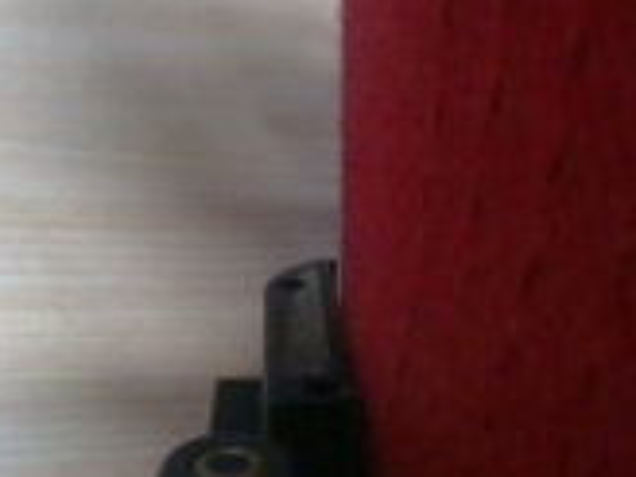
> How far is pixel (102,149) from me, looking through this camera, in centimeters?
17.0 centimeters
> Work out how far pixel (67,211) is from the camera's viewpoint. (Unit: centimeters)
15.7 centimeters
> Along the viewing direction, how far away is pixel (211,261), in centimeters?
16.0 centimeters
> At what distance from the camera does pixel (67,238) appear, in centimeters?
15.3 centimeters
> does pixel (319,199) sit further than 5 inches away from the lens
yes
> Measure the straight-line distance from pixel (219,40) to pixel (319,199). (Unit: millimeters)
53 millimeters
